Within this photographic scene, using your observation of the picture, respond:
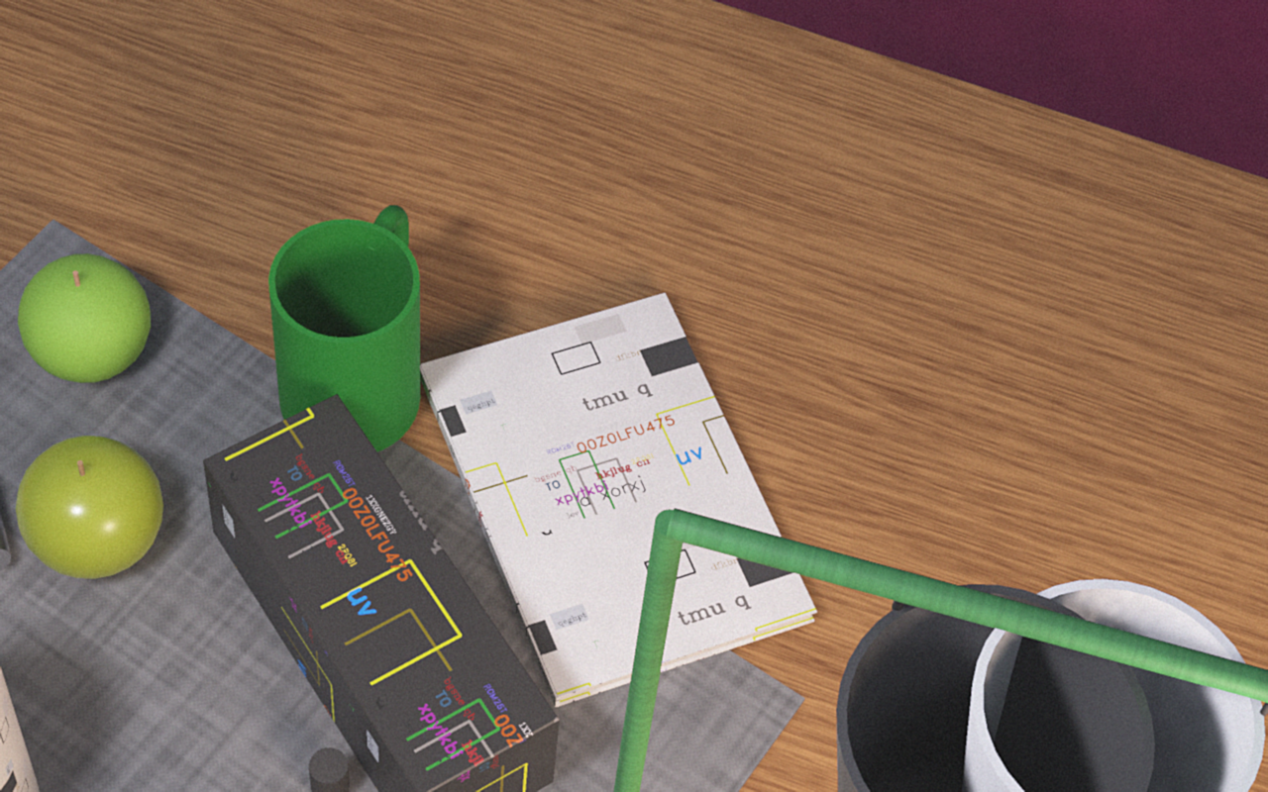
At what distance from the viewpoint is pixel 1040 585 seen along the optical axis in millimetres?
1275

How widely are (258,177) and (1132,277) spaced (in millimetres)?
466

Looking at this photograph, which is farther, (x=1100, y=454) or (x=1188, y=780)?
(x=1100, y=454)

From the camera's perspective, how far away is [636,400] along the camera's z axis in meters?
1.301

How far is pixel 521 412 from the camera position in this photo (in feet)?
4.241

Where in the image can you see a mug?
(350, 301)

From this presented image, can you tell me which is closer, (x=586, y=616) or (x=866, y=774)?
(x=866, y=774)

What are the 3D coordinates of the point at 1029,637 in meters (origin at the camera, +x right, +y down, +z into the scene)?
(0.114, 0.069, 0.746)

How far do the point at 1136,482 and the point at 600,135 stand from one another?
34.1cm

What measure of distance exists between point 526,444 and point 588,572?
77mm

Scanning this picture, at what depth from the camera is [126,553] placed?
1207 mm

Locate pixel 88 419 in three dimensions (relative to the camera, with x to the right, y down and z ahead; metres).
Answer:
(-0.270, 0.012, 1.286)

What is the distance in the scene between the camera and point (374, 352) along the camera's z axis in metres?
1.210

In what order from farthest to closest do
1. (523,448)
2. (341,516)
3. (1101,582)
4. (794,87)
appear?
1. (794,87)
2. (523,448)
3. (341,516)
4. (1101,582)

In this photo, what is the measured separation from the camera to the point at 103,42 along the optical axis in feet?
4.640

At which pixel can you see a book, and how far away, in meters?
[595, 485], 1.273 meters

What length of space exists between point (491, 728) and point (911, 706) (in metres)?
0.365

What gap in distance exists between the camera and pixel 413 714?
1137mm

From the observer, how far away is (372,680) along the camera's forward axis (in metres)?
1.144
